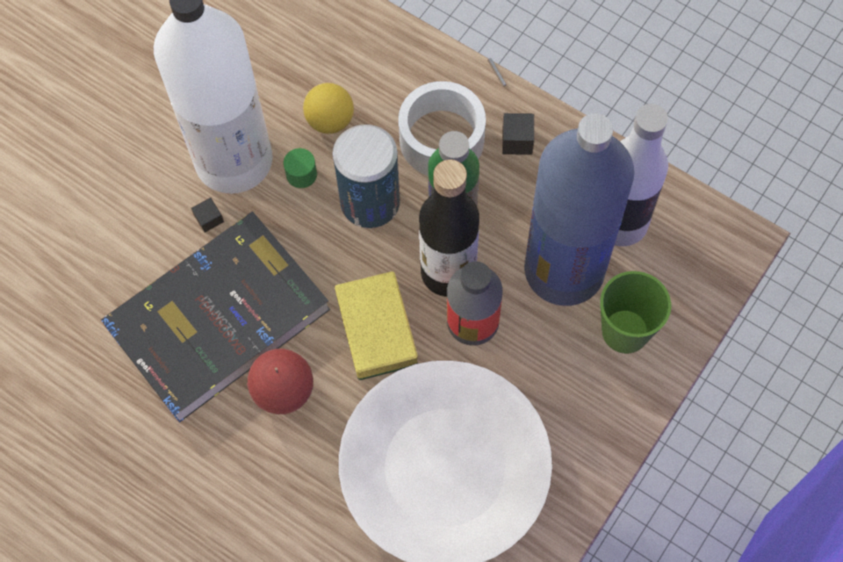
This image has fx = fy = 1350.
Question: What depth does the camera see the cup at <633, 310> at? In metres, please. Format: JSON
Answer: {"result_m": 1.43}

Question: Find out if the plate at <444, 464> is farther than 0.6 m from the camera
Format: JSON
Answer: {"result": true}

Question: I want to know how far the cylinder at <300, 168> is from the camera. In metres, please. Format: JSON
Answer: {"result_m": 1.48}

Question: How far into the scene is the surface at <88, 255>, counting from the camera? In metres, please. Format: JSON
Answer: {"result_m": 1.47}

